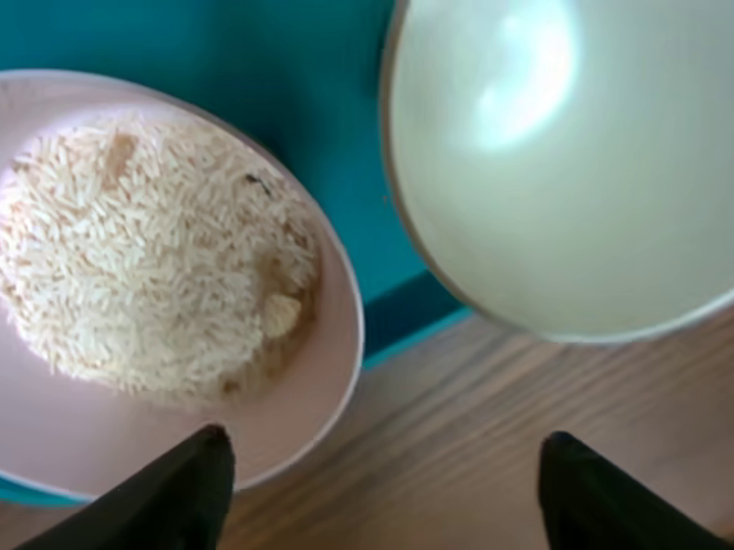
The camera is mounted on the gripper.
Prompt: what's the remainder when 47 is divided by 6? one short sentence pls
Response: The remainder is 5.

Prompt: Judging by depth only, is the point at (632, 168) nearer to the viewer than the point at (314, 381)? True or false?
Response: true

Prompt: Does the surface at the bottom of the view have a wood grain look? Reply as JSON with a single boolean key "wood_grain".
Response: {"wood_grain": true}

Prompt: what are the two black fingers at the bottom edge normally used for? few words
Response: gripping and picking up objects

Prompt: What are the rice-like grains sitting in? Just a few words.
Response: in the pale pink bowl

